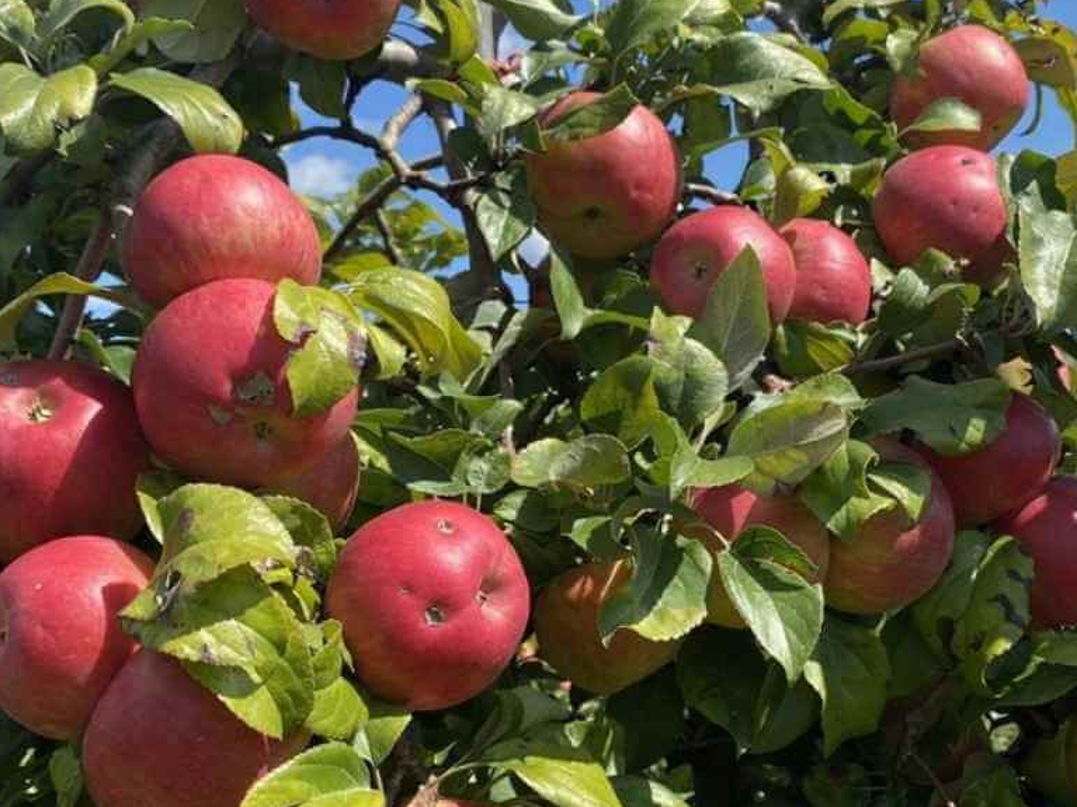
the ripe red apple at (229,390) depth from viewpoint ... 61.6 cm
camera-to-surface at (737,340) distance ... 70.7 cm
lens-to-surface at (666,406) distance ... 69.3 cm
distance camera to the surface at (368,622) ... 63.4 cm
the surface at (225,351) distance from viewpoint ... 61.8 cm
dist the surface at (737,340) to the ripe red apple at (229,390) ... 20.5 cm
